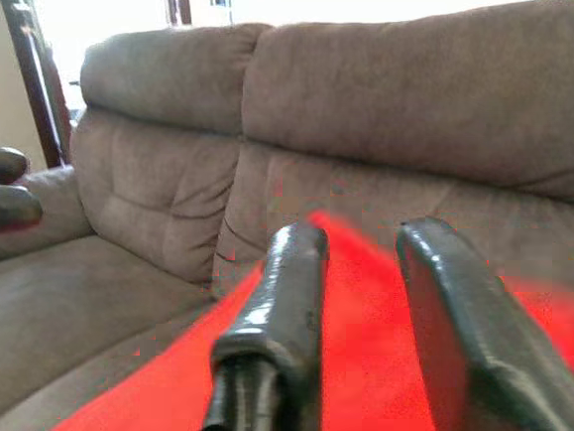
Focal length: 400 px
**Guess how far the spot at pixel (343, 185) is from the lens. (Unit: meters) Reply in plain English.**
The distance from the camera to the spot at pixel (343, 185) is 0.595 meters.

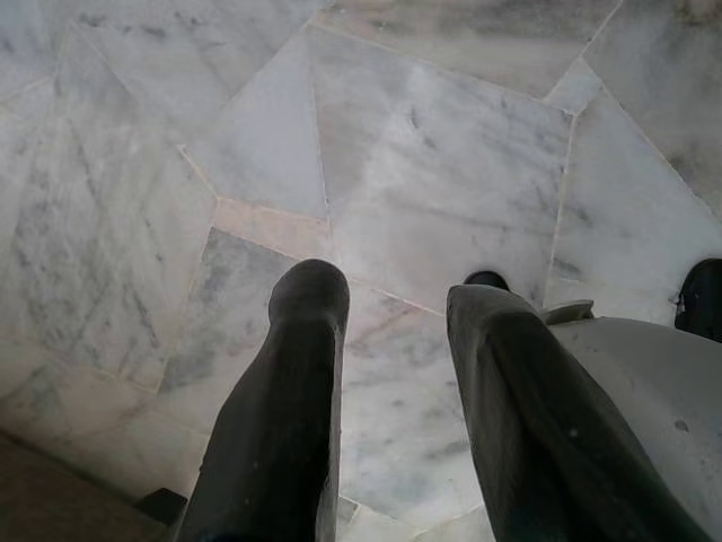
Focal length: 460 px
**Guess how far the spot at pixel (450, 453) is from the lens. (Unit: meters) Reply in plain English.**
The distance from the camera to the spot at pixel (450, 453) is 0.650 meters.

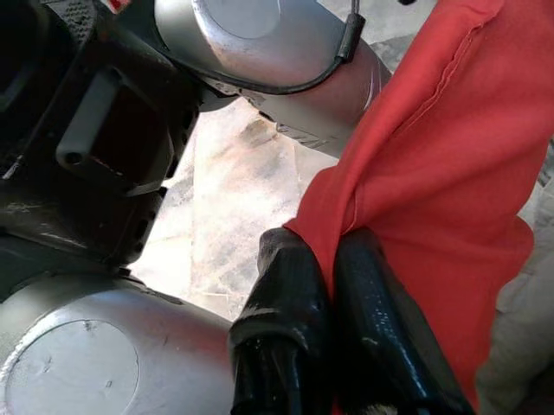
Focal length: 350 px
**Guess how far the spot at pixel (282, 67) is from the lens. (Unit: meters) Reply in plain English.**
The distance from the camera to the spot at pixel (282, 67) is 0.237 meters.

